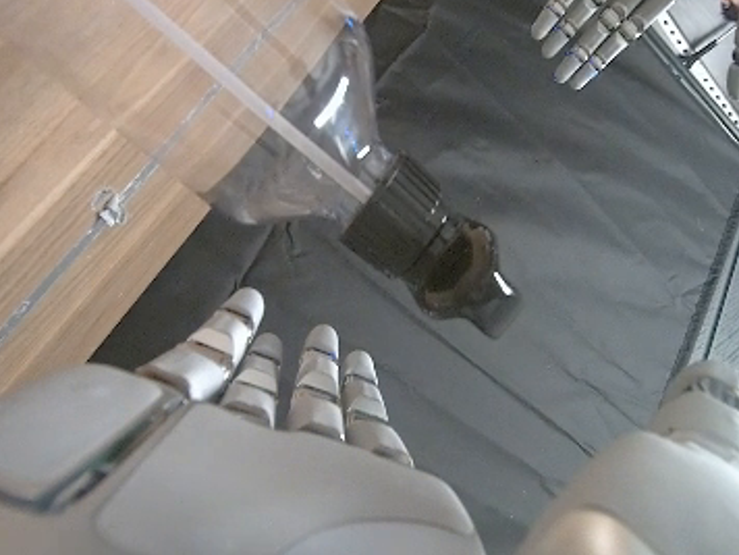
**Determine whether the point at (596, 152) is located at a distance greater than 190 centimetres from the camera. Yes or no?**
No

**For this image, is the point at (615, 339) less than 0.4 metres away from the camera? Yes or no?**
No

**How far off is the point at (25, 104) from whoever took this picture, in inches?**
I'd say 7.6 inches.

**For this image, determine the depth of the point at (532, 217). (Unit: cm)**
The depth is 81.3 centimetres.

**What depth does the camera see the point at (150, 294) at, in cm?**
About 57.8 centimetres.

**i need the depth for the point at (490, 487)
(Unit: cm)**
Roughly 70.4 centimetres.

